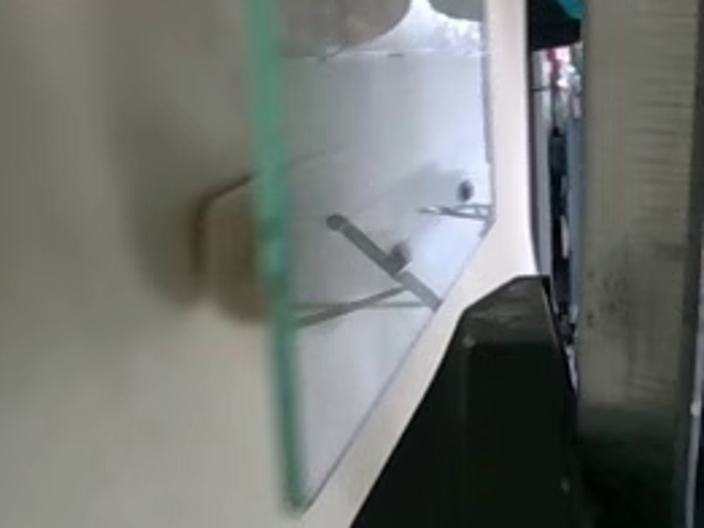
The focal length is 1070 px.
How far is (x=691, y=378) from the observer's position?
61 millimetres

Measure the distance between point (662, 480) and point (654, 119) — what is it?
22 millimetres

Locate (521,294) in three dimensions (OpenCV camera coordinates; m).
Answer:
(0.014, 0.003, 0.087)

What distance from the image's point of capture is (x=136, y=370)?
0.164m

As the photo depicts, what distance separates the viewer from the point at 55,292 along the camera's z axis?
0.474 feet

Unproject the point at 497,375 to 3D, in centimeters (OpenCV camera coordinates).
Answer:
(1.0, 0.8, 7.3)

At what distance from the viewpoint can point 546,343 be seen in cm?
7.5

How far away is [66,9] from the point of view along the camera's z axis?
0.474ft

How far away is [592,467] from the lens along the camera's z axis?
0.064m

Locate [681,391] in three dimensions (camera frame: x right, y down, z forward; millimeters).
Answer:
(19, 8, 61)

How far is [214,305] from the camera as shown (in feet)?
0.607

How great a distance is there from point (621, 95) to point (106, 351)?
112 mm

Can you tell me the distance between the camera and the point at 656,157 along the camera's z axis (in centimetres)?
5.9

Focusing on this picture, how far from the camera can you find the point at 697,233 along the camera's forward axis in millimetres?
59
